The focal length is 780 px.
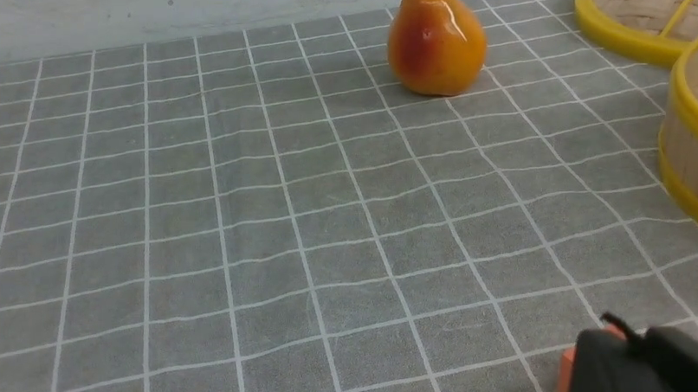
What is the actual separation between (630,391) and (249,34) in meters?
0.72

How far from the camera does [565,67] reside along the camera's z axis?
0.67 m

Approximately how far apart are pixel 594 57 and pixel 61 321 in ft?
1.60

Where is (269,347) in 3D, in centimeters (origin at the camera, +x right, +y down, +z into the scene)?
(-4.3, 8.2, 42.3)

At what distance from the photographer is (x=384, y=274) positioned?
1.533 feet

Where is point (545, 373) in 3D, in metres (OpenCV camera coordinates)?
(0.098, 0.089, 0.397)

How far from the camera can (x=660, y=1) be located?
70.7 cm

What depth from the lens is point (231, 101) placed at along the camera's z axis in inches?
26.07

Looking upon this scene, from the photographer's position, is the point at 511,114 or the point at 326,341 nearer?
the point at 326,341

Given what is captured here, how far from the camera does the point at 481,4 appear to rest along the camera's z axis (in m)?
0.80

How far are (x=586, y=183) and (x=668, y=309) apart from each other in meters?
0.12

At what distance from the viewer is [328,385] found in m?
0.40

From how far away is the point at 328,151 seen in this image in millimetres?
586

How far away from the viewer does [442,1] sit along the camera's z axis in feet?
1.95

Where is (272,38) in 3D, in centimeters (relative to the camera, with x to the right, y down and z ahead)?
(-7.6, -15.5, 76.7)

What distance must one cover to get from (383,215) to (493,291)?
9.8 centimetres

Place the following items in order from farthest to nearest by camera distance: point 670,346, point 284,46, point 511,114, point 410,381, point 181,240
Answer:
point 284,46, point 511,114, point 181,240, point 410,381, point 670,346

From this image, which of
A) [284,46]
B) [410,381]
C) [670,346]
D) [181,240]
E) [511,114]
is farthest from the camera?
[284,46]

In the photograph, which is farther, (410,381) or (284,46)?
(284,46)

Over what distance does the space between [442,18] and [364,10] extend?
22.5cm

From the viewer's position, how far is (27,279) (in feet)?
1.58

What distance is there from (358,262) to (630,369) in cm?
37.7
